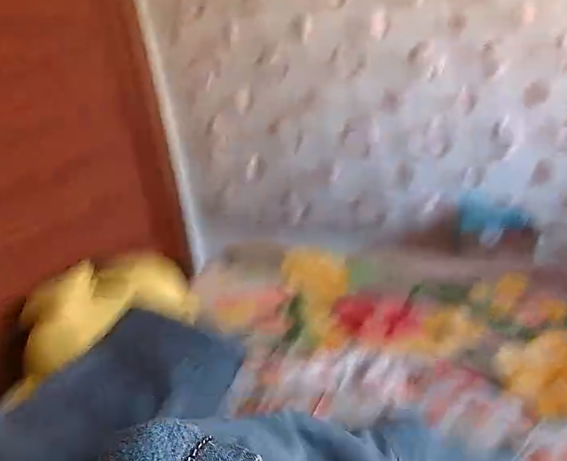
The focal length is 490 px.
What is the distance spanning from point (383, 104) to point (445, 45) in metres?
0.378

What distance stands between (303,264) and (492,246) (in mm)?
841

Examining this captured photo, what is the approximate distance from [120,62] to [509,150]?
1.498 m

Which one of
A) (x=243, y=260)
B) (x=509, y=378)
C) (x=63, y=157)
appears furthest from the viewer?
(x=243, y=260)

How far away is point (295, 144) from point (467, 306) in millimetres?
1249

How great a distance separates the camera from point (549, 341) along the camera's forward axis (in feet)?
3.126

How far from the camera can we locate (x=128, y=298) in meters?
0.890

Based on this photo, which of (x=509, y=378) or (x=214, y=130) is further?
(x=214, y=130)

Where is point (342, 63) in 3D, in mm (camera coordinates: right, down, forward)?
(270, -702, 1996)

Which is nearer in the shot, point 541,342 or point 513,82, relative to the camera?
point 541,342

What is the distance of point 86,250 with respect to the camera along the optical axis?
3.558ft

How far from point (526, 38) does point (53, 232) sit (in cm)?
183.2

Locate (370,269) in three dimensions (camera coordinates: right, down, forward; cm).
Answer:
(23.7, 9.7, 133.9)

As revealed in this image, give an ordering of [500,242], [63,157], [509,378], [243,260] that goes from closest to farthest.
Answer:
[509,378]
[63,157]
[243,260]
[500,242]

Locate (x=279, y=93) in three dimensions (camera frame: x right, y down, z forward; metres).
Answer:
(0.004, -0.598, 2.122)

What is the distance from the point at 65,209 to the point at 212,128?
1326mm

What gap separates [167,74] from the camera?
2239 millimetres

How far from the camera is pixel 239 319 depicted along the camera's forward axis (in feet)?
3.580

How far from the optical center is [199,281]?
4.247ft

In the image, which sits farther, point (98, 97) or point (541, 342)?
point (98, 97)

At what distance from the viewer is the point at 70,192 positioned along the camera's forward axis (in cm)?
104.4

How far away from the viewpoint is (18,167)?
35.51 inches

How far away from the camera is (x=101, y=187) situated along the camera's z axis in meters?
1.149
